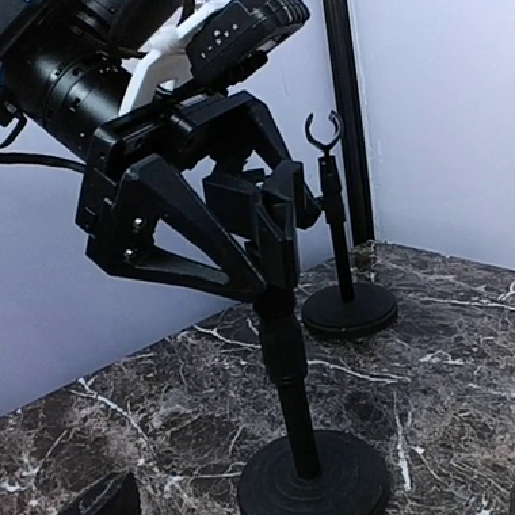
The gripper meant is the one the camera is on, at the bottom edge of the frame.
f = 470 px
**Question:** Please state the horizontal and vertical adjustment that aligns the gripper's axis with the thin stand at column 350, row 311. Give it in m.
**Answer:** right 0.029 m, down 0.183 m

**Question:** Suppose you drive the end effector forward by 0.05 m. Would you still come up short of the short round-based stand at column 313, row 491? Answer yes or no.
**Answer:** yes

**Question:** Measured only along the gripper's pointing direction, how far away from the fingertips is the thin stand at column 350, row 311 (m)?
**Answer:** about 0.392 m

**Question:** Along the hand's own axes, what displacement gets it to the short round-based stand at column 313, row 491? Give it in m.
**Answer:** left 0.007 m, down 0.172 m, forward 0.133 m

